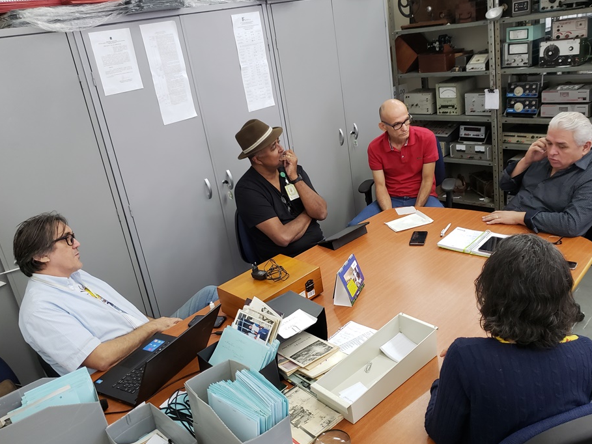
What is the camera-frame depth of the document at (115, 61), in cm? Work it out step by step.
Edge pixels: (108, 30), (123, 93)
Real size parallel to the image plane ≈ 32.6 cm
Size in pixels = √((123 - 108)² + (93 - 30)²) = 65 px
Focal length ≈ 500 px
Distance = focal length × real size / size in pixels = 500 × 32.6 / 65 = 250.8 cm
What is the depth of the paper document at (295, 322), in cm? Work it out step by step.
Edge pixels: (278, 335), (310, 314)
Real size parallel to the image plane ≈ 12.6 cm
Size in pixels = √((310 - 278)² + (335 - 314)²) = 38 px
Distance = focal length × real size / size in pixels = 500 × 12.6 / 38 = 165.8 cm
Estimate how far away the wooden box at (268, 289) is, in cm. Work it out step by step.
Edge pixels: (218, 296), (320, 271)
Real size parallel to the image plane ≈ 44.4 cm
Size in pixels = √((320 - 218)² + (296 - 271)²) = 105 px
Distance = focal length × real size / size in pixels = 500 × 44.4 / 105 = 211.4 cm
